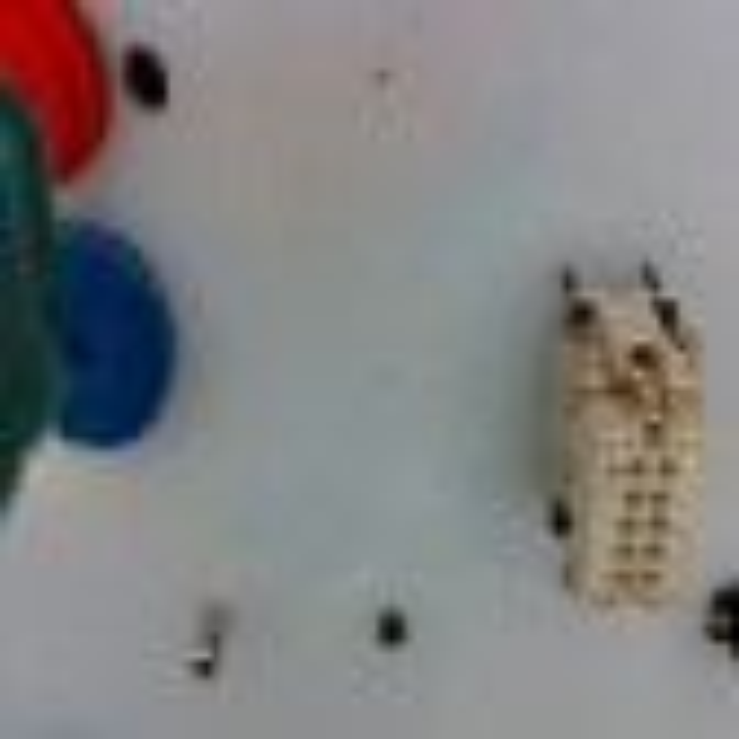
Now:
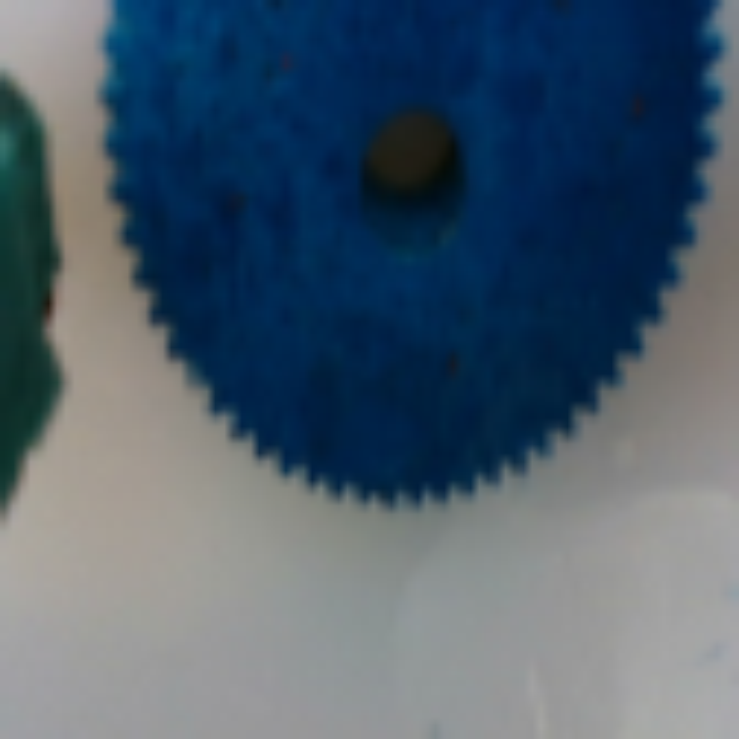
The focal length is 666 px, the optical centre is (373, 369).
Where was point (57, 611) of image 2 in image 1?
[434, 522]
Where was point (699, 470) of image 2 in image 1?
out of view
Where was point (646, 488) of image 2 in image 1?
out of view
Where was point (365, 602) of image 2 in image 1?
out of view
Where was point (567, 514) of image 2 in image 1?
out of view
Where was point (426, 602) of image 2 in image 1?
out of view
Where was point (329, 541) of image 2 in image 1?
out of view
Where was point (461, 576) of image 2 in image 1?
out of view
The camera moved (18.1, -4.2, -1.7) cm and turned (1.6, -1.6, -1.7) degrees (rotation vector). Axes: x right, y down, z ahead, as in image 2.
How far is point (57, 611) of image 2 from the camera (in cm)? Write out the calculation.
Match in image 1: (434, 522)
Lens distortion: too large to triangulate
Estimated depth ≈ 28.7 cm
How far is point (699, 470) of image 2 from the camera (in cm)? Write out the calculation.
Match in image 1: out of view, so can't triangulate
Estimated depth ≈ 24.9 cm
